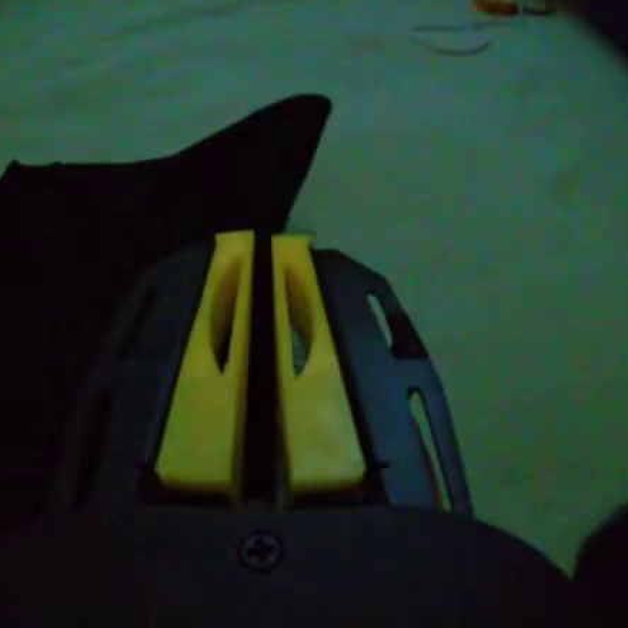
Measured from the camera, the surface at (428, 283) is 368 mm away.
Relative to the camera, the surface at (132, 110) sits at a depth of 441 mm.
The distance between the camera and the surface at (487, 217) comes out to 421 mm.
In camera coordinates, the surface at (69, 50) has a depth of 508 mm.
